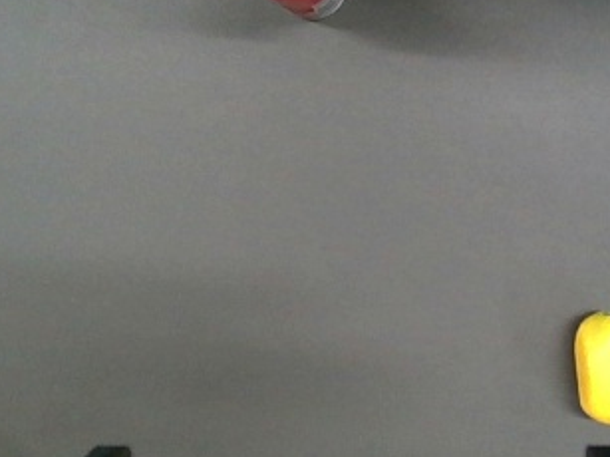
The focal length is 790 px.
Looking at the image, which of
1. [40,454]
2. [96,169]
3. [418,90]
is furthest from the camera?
[40,454]

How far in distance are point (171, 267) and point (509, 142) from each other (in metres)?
0.268

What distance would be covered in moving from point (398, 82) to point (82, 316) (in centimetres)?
29.7

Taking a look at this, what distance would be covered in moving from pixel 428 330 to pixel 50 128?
31.7cm

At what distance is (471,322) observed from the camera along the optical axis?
1.921ft

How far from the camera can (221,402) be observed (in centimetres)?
62.7

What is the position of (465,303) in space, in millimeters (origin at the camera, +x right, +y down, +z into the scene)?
(120, 56, 583)

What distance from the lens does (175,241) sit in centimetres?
60.6

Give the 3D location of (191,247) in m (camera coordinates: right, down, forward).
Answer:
(-0.084, 0.014, 0.605)

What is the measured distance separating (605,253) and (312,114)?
0.238m

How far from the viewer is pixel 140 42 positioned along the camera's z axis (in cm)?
58.4

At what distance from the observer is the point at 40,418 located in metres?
0.649

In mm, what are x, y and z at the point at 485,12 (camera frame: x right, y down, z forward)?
(128, -154, 545)

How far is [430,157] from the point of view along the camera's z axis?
1.866 feet

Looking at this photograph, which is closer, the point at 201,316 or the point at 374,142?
the point at 374,142

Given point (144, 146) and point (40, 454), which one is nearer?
point (144, 146)

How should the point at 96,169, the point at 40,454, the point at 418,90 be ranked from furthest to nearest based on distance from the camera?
1. the point at 40,454
2. the point at 96,169
3. the point at 418,90

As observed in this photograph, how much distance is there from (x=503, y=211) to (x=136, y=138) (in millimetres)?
275

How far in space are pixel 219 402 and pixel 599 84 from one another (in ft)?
1.223

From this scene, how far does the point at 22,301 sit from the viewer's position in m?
0.632

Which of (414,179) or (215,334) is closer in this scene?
(414,179)

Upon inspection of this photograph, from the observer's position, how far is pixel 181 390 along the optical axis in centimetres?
62.9

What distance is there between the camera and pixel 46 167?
0.610 metres
